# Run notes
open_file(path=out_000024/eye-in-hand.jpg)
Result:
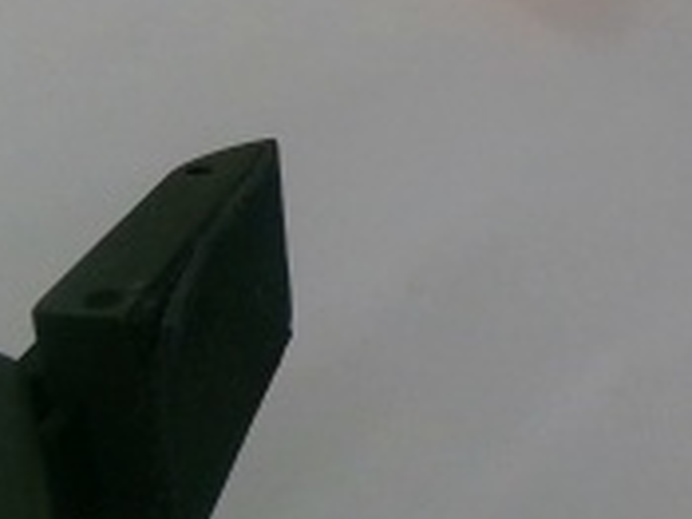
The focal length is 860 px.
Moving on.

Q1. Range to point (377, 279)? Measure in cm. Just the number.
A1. 22.9

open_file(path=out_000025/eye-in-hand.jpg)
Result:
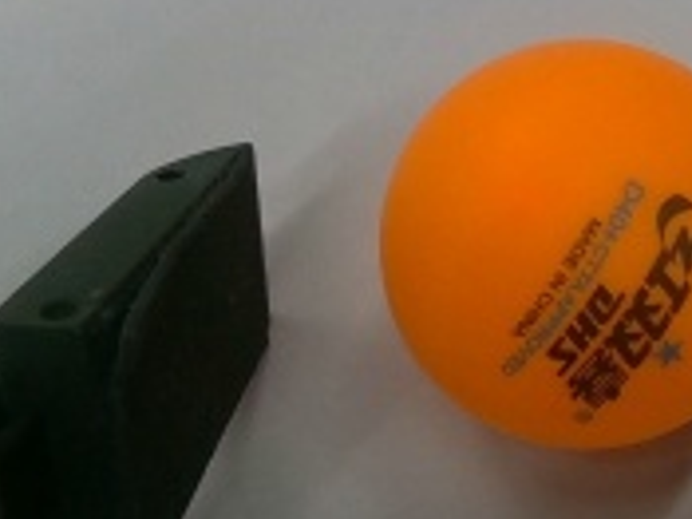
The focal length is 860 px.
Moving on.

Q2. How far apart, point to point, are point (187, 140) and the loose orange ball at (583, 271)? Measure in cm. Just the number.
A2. 6.7

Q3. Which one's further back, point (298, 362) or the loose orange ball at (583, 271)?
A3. point (298, 362)

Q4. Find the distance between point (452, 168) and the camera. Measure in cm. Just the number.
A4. 7.6

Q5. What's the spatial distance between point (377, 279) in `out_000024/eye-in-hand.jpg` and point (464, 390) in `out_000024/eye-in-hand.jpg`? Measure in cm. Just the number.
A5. 3.8

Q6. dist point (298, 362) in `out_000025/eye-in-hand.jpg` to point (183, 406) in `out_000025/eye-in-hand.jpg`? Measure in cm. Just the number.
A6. 2.9

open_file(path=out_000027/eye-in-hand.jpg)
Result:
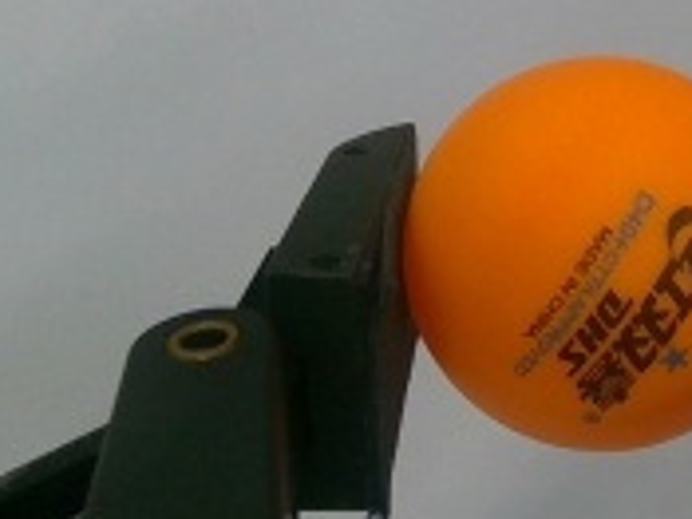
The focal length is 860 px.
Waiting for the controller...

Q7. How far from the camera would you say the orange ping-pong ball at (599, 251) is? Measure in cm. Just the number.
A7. 7.9

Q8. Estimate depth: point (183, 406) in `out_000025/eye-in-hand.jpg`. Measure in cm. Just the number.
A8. 7.7

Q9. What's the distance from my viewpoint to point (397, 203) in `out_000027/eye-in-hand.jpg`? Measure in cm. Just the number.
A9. 9.4

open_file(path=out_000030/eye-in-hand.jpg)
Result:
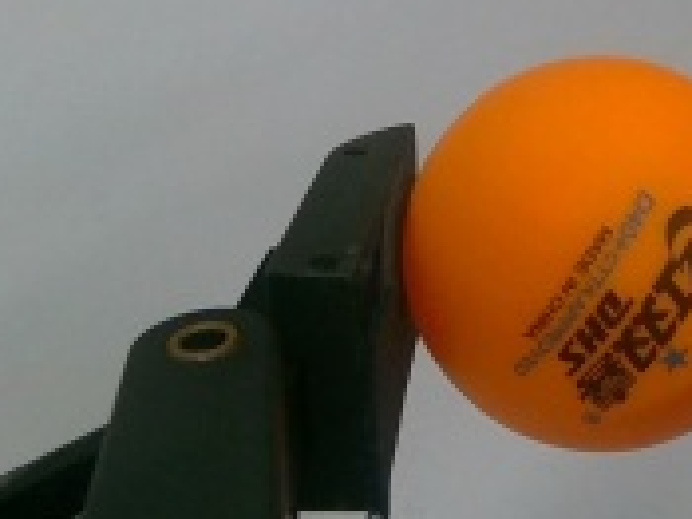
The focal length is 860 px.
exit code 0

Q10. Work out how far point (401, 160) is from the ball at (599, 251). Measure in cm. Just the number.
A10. 2.9

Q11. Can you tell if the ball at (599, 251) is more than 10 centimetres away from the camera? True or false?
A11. False.

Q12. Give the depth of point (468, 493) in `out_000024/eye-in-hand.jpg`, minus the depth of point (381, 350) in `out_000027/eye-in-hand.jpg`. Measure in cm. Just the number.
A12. 11.6

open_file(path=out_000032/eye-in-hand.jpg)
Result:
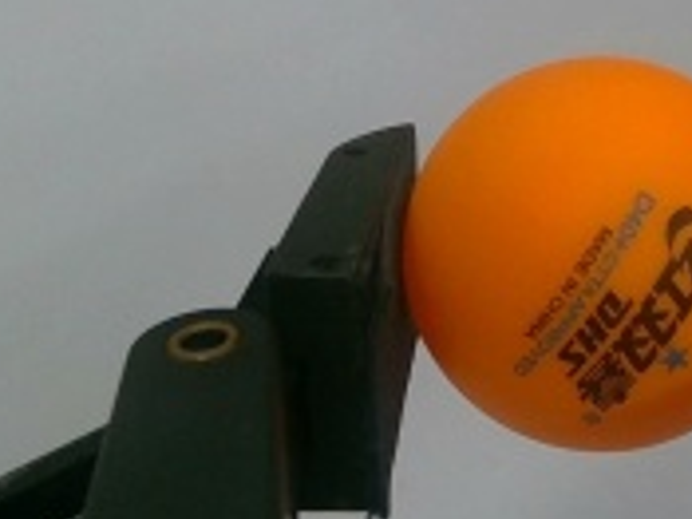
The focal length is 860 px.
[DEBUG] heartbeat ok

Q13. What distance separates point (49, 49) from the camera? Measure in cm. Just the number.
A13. 29.1

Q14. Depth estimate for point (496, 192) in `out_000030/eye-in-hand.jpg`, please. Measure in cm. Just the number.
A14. 8.3

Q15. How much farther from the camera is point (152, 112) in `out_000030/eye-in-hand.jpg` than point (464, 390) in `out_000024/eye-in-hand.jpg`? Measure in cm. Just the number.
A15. 5.4

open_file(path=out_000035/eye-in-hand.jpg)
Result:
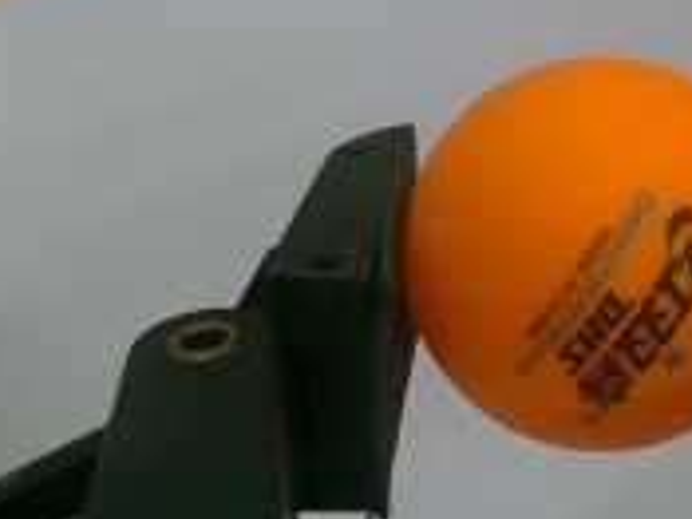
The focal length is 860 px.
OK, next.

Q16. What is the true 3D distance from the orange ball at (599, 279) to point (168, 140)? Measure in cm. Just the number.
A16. 23.6

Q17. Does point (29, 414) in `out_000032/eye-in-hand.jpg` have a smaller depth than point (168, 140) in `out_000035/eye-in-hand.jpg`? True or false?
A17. True.

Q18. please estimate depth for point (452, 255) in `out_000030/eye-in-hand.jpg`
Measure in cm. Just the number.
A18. 8.6

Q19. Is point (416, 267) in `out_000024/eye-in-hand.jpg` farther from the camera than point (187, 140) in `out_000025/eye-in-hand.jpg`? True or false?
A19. True.

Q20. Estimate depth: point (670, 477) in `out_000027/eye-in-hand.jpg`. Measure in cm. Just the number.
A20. 18.9

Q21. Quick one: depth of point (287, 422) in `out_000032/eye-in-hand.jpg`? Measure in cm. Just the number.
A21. 7.0

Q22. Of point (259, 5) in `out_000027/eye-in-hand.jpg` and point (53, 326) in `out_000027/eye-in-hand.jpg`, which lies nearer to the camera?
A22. point (53, 326) in `out_000027/eye-in-hand.jpg`

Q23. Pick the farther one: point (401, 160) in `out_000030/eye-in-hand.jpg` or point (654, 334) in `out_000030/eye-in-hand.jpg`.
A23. point (401, 160) in `out_000030/eye-in-hand.jpg`

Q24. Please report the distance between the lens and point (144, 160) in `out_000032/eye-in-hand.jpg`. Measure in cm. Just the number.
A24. 27.1

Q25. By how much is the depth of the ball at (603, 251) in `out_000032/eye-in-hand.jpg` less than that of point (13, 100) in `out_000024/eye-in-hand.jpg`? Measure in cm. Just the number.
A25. 18.5

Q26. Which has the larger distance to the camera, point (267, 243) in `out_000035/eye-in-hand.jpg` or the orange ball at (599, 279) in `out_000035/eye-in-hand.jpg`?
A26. point (267, 243) in `out_000035/eye-in-hand.jpg`

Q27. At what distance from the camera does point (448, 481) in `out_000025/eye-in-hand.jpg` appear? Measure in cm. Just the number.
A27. 9.7

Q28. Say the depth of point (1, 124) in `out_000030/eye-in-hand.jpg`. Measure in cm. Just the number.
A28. 26.1

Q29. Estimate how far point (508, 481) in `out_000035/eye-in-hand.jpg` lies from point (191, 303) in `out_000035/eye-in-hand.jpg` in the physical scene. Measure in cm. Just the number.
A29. 10.6

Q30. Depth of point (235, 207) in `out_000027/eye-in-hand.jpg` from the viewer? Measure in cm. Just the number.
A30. 22.2

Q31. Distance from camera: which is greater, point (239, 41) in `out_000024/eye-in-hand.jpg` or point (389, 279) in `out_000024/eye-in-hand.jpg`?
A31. point (239, 41) in `out_000024/eye-in-hand.jpg`

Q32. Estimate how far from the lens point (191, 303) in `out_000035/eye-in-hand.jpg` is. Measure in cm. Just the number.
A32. 26.7

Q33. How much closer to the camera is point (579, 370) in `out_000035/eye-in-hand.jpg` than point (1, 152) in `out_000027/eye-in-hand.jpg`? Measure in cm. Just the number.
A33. 14.8

